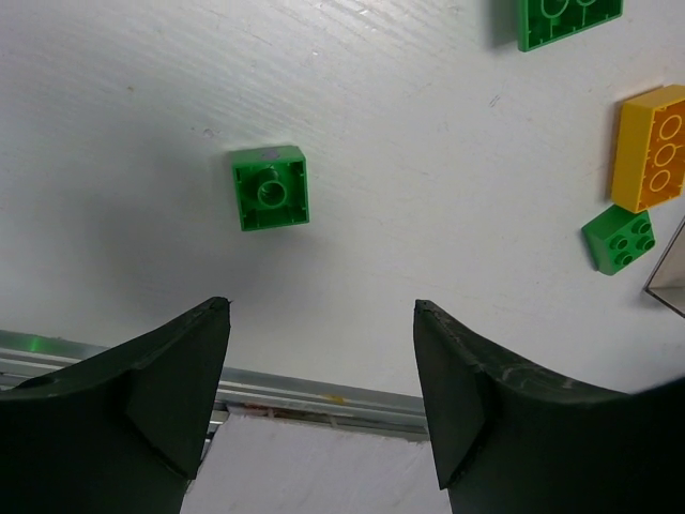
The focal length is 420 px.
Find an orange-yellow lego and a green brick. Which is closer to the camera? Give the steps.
Orange-yellow lego: at (650, 157), depth: about 23.5 cm
Green brick: at (270, 176), depth: about 18.4 cm
Depths: 18.4 < 23.5
Answer: green brick
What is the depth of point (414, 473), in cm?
36.8
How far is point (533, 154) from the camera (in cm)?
23.7
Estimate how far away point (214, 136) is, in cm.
18.9
